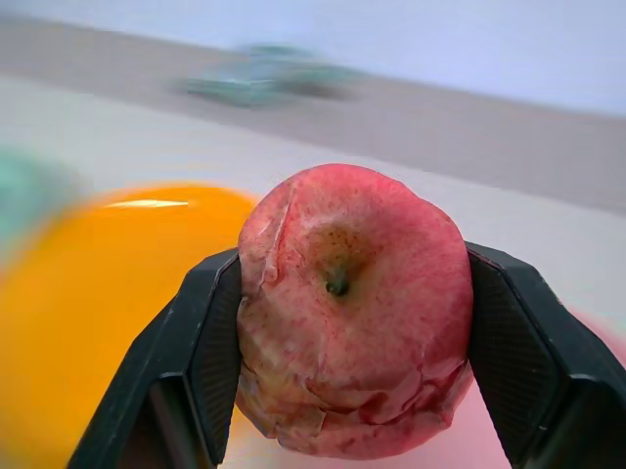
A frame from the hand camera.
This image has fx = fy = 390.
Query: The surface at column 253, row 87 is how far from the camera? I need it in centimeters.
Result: 46.8 cm.
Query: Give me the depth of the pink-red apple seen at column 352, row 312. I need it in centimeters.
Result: 7.9 cm.
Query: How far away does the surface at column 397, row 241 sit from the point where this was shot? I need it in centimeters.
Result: 8.4 cm.
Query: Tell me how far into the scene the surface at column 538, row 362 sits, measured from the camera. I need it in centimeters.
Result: 6.1 cm.
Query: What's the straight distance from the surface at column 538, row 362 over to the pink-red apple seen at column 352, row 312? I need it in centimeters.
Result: 3.3 cm.
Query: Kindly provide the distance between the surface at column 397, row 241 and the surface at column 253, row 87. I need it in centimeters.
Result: 43.2 cm.
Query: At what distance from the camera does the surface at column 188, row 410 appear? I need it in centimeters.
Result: 6.1 cm.
